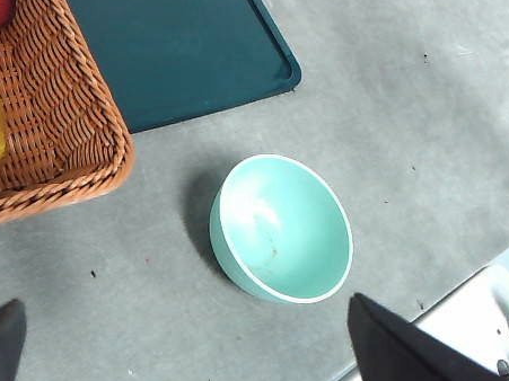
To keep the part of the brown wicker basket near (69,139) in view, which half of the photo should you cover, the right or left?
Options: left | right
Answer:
right
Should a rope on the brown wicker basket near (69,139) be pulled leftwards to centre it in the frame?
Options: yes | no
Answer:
no
